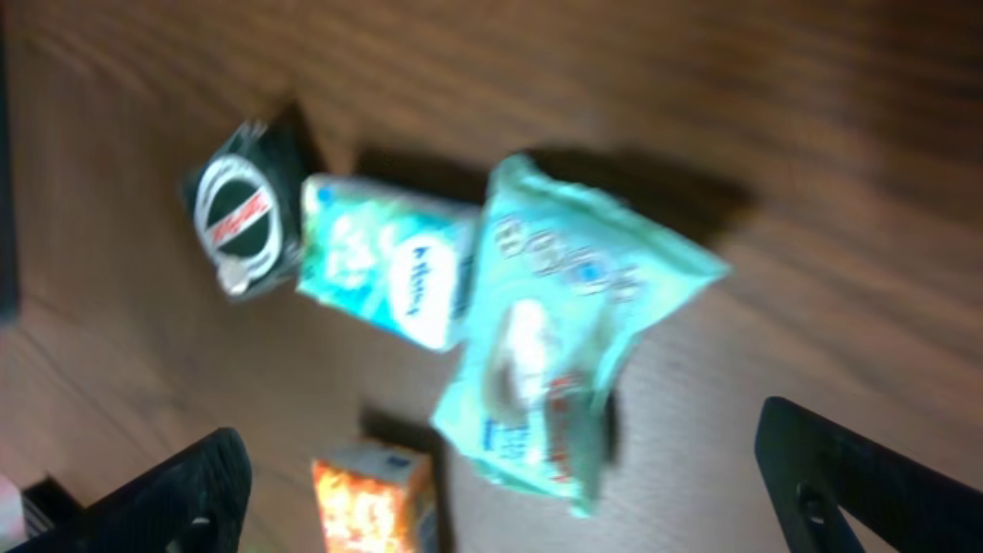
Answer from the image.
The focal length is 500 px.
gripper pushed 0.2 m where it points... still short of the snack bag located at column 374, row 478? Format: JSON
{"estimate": false}
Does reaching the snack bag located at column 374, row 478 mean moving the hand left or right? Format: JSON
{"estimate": "left"}
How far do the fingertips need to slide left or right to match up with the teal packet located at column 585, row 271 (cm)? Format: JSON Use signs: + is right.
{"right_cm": 2.9}
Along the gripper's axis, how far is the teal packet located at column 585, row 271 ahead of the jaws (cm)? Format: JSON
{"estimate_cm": 6.5}
